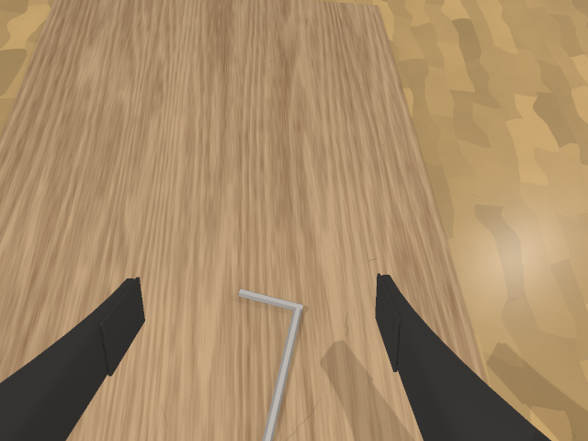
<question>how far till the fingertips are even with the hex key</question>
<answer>about 5 cm</answer>
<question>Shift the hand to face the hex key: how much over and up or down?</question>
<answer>1 cm right; 6 cm down</answer>
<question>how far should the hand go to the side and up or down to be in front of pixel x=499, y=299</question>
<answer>11 cm right; 5 cm down</answer>
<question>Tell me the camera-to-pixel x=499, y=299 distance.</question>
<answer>about 22 cm</answer>
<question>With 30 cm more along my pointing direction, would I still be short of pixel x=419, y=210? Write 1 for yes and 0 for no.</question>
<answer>0</answer>
